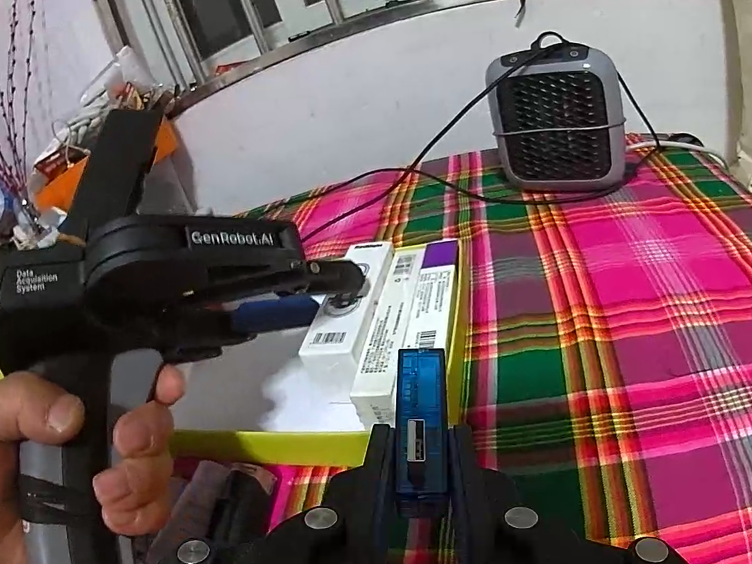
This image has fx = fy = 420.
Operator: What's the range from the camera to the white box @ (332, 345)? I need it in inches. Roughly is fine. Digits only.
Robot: 8
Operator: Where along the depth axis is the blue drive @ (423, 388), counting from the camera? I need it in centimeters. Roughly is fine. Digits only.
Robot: 13
